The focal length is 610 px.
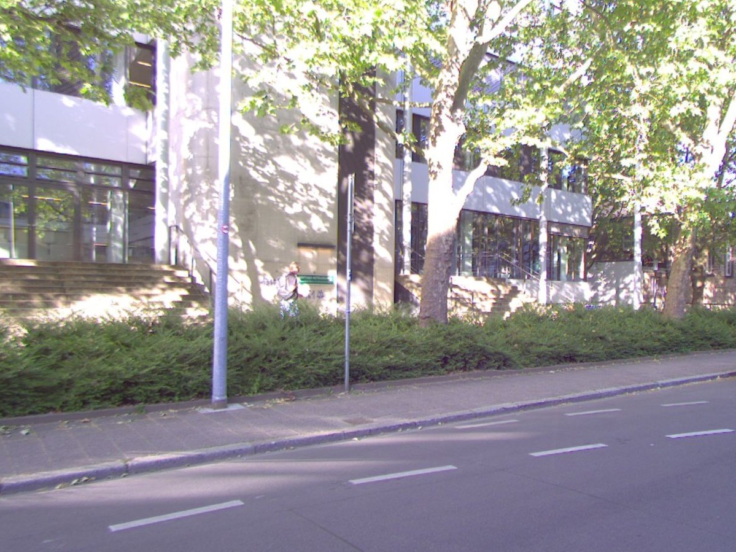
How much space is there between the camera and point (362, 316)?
1161 centimetres

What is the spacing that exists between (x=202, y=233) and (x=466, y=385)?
32.2ft

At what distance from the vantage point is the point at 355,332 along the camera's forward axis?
1057cm

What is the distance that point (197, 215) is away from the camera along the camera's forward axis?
56.4ft

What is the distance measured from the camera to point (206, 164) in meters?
17.1

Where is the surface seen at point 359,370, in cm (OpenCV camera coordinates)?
(-12, 144, 971)

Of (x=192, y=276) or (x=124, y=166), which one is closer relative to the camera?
(x=192, y=276)

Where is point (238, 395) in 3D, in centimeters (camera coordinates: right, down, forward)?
(-175, 157, 852)

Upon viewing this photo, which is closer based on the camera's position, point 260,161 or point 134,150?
point 260,161

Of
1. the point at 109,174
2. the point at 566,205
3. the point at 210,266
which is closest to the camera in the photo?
the point at 210,266

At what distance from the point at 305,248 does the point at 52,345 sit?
10355mm

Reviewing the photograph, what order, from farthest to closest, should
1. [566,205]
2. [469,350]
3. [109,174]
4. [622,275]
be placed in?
[622,275]
[566,205]
[109,174]
[469,350]

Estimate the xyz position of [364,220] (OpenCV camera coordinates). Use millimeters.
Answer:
(-60, -1696, 19422)

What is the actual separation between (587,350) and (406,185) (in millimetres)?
10364

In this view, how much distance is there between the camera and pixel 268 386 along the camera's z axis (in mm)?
8848

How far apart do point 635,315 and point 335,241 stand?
29.6ft

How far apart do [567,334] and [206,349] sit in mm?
8130

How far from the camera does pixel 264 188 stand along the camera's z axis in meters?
17.5

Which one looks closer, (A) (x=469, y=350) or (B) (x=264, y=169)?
(A) (x=469, y=350)

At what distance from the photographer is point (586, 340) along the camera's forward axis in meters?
13.6

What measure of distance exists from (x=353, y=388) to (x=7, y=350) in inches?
175

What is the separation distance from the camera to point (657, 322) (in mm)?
15575

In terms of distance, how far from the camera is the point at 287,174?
58.8 feet
